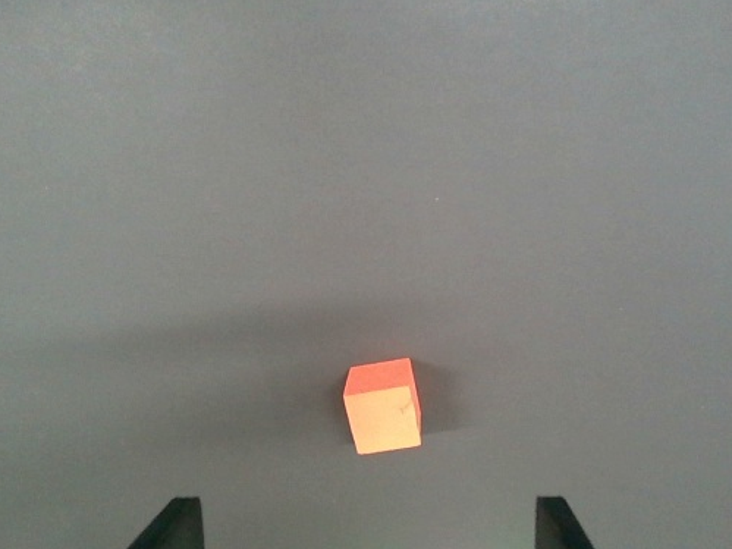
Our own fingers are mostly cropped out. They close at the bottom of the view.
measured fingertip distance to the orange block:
13.5 in
